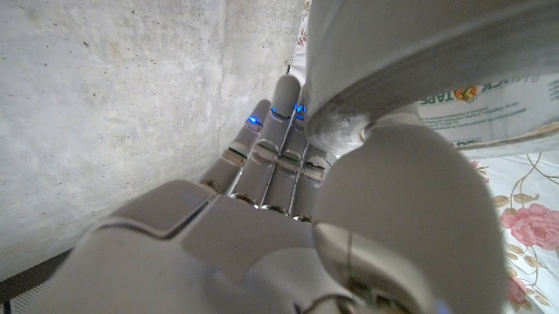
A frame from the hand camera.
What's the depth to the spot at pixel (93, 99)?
21.5 inches
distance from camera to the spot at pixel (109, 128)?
24.7 inches
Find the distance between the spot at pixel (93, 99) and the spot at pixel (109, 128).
4.1 inches
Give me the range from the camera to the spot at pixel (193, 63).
25.7 inches
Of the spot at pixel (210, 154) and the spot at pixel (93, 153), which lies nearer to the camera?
the spot at pixel (93, 153)
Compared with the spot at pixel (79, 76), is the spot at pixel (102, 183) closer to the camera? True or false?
false
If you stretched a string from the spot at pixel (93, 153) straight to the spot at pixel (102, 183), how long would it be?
6.1 inches
